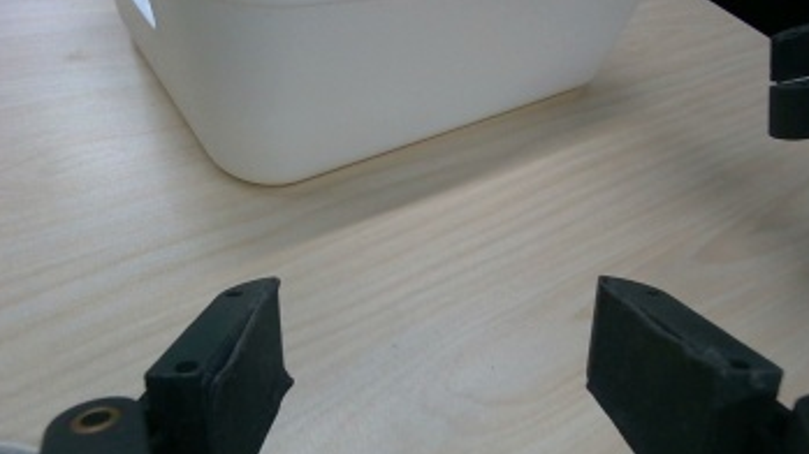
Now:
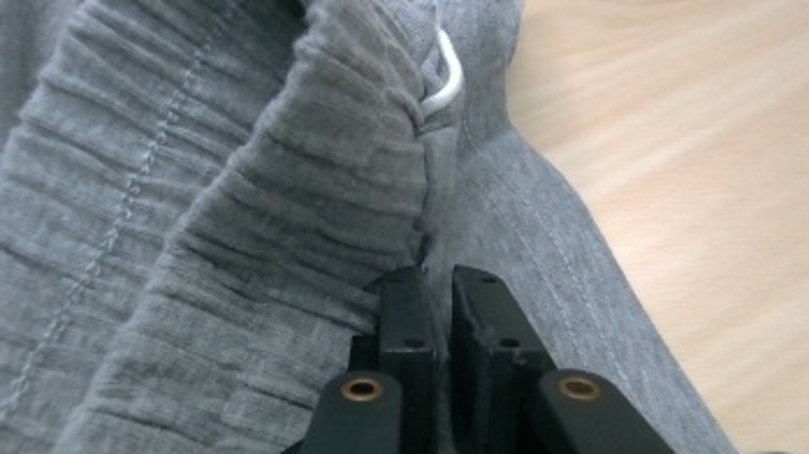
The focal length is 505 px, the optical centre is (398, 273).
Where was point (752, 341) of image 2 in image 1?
out of view
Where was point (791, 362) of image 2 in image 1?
out of view
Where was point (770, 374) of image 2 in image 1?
out of view
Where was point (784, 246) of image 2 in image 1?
out of view
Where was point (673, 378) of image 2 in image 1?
out of view
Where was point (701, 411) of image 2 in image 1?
out of view
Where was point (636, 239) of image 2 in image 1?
out of view
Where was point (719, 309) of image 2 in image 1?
out of view
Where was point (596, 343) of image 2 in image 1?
out of view
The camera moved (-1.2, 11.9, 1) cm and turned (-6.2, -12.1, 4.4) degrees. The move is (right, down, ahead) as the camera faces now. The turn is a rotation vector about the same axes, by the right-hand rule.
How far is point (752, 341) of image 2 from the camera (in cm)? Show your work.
In image 1: out of view, so can't triangulate
Depth ≈ 11.4 cm
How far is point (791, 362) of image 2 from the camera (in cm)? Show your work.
In image 1: out of view, so can't triangulate
Depth ≈ 11.1 cm
